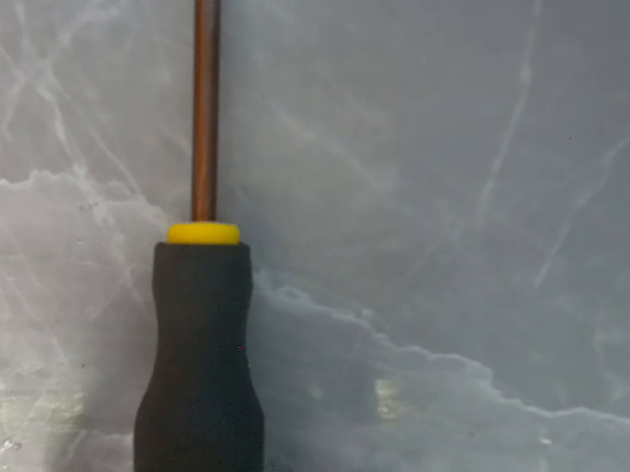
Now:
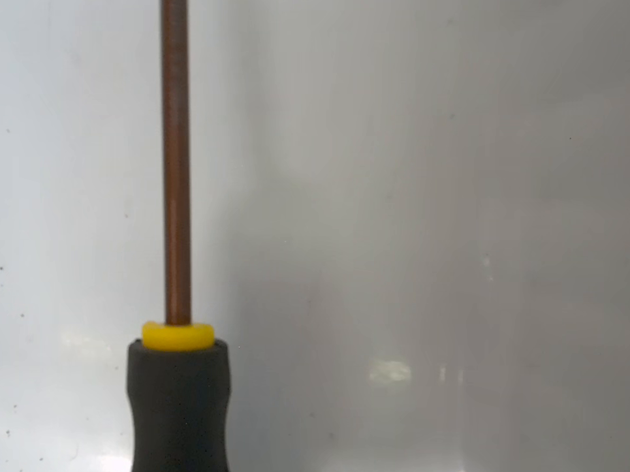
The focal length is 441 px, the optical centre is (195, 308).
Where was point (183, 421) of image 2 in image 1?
moved
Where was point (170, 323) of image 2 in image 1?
moved
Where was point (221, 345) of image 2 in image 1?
moved
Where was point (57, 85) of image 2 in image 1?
out of view
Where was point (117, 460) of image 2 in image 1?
out of view
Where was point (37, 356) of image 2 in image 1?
out of view
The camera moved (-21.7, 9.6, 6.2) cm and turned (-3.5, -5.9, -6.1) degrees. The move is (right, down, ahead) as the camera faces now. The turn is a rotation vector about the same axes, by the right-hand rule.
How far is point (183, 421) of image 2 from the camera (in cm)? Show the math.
Match in image 1: it moved, so can't triangulate
Depth ≈ 7.8 cm
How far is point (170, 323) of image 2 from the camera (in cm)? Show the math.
Match in image 1: it moved, so can't triangulate
Depth ≈ 8.3 cm
